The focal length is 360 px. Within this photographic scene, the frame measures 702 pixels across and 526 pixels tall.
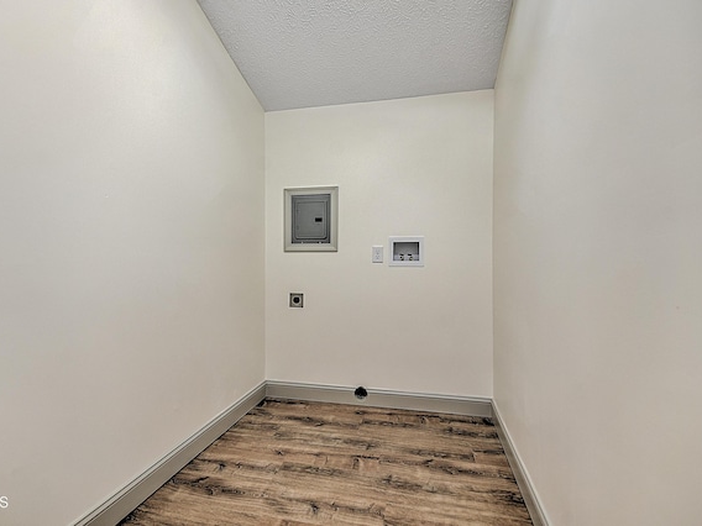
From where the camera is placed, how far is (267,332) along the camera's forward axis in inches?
106

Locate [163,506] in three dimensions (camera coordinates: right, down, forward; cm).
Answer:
(-77, 100, 145)

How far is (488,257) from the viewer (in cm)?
241

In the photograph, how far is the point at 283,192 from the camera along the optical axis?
2.66 metres

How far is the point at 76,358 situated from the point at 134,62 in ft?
3.87

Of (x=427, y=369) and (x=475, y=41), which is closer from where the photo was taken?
(x=475, y=41)

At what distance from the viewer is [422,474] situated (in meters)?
1.71

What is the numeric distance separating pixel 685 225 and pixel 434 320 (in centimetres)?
195

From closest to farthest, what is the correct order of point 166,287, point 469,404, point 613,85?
point 613,85 → point 166,287 → point 469,404

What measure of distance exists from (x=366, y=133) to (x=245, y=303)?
1.44 meters

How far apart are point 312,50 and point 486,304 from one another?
75.7 inches

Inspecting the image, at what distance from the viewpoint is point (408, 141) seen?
8.17ft

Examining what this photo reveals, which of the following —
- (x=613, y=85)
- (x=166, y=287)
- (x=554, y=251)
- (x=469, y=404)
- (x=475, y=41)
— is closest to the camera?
(x=613, y=85)

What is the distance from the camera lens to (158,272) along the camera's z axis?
1601 millimetres

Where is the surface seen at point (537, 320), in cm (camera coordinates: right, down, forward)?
(69, 21, 136)

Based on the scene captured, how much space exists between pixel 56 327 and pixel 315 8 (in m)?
1.87

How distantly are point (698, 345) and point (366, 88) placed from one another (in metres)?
2.29

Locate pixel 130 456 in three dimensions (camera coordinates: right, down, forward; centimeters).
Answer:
(-89, 78, 142)

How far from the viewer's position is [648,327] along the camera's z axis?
2.20 ft

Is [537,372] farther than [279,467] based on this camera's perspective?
No

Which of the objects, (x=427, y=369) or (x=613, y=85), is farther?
(x=427, y=369)

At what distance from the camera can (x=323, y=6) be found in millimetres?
1866

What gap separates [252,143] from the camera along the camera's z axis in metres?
2.49
